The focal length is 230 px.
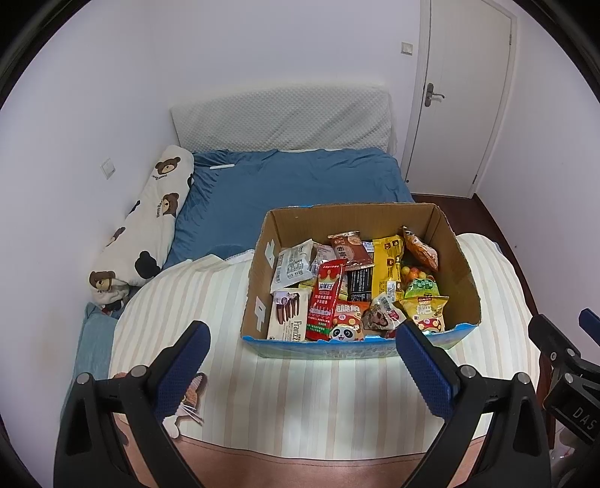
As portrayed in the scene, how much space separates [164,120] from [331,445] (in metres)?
1.87

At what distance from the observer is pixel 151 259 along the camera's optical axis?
0.87 m

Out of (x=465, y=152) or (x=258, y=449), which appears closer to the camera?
(x=258, y=449)

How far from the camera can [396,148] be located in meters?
1.59

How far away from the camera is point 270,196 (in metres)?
1.18

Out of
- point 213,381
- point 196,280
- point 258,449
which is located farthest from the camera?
point 196,280

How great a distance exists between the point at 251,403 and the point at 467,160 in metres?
2.33

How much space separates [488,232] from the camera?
5.232 ft

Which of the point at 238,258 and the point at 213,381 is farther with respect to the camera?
the point at 238,258

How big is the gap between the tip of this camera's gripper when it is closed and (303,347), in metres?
0.17

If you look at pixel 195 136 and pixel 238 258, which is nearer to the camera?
pixel 238 258

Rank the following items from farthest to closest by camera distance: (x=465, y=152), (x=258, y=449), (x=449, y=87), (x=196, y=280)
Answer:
1. (x=465, y=152)
2. (x=449, y=87)
3. (x=196, y=280)
4. (x=258, y=449)

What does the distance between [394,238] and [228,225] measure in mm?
842

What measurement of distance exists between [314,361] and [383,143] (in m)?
1.59

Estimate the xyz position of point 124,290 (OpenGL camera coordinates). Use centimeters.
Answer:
(-79.6, -15.4, -78.7)

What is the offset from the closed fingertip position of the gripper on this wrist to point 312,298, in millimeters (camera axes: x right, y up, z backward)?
(16, -39, -262)

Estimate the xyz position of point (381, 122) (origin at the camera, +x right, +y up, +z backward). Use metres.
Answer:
(0.541, 0.924, -1.339)

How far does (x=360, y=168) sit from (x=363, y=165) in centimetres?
4.1

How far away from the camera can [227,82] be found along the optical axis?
1158 millimetres

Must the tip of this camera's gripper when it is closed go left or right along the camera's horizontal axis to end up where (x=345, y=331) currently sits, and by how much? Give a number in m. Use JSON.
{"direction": "right", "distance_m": 0.065}

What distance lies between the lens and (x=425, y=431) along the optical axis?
0.806 ft

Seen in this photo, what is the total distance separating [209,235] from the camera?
1.03 meters

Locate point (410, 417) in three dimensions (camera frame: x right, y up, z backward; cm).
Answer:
(16.9, -25.6, -26.7)

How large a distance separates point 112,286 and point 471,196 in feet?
9.65

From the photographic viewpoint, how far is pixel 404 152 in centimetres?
160.8

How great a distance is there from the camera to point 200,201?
1.20m

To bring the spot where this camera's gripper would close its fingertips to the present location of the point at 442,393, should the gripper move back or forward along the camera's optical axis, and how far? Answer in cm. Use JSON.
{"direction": "back", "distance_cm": 7.0}
